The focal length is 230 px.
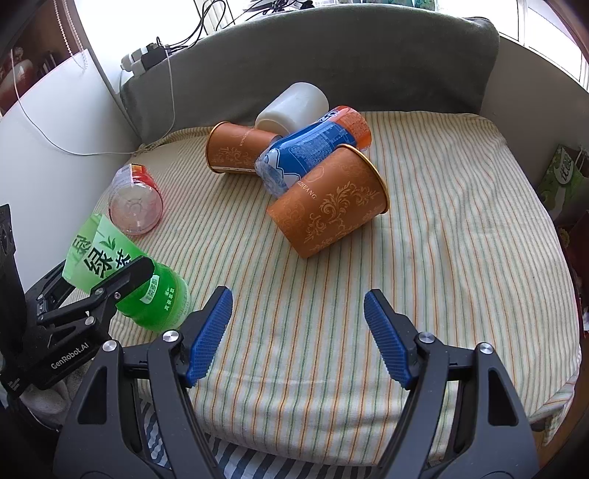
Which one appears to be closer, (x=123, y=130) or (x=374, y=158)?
(x=374, y=158)

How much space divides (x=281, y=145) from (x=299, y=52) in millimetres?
236

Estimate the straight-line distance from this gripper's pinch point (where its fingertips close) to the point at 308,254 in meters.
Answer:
0.054

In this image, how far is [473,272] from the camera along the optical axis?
0.151 metres

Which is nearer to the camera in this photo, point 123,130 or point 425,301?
point 425,301

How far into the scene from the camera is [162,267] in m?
0.173

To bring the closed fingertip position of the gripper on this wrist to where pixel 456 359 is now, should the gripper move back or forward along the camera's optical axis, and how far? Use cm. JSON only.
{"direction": "back", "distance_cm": 7.2}

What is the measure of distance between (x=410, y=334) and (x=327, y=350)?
0.096m

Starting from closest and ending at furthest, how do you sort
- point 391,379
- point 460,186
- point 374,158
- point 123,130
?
point 391,379
point 460,186
point 374,158
point 123,130

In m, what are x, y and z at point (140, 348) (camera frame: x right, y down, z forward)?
(-0.060, 0.044, 0.064)

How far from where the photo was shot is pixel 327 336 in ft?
0.519

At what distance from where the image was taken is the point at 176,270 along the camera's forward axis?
22.7cm

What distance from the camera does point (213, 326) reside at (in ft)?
0.280

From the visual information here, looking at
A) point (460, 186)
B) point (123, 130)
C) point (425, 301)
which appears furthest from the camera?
point (123, 130)

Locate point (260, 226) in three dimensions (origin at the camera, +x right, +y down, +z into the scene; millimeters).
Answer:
(-37, -7, 236)

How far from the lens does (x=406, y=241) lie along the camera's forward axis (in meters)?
0.185

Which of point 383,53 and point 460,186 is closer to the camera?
point 460,186

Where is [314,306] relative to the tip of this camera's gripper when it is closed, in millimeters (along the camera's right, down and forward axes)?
(14, 22, 45)

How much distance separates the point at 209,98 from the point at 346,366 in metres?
0.488

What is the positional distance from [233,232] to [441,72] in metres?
0.417

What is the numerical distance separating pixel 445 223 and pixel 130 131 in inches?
29.72

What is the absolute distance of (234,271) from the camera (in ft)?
0.690

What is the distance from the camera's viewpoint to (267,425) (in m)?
0.125

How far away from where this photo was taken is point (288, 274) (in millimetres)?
196

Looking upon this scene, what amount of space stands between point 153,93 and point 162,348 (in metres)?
0.557

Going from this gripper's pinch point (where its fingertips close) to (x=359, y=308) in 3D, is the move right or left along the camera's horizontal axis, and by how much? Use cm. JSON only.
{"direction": "right", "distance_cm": 4.8}

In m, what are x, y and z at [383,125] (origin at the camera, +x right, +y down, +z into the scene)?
(0.129, -0.159, 0.290)
